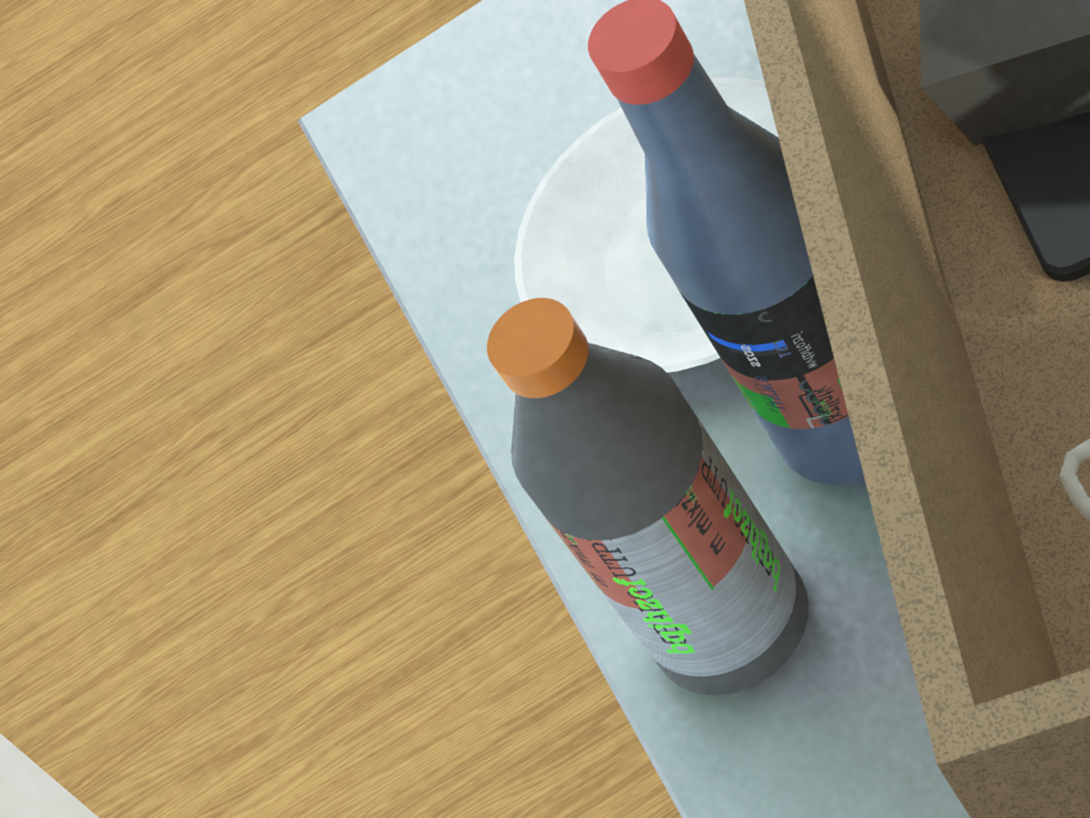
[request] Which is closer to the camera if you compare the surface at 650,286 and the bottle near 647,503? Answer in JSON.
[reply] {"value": "bottle near 647,503"}
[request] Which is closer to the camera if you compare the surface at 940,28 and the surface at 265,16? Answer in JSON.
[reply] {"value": "surface at 940,28"}
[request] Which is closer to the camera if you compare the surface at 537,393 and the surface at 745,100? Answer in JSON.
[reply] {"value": "surface at 537,393"}
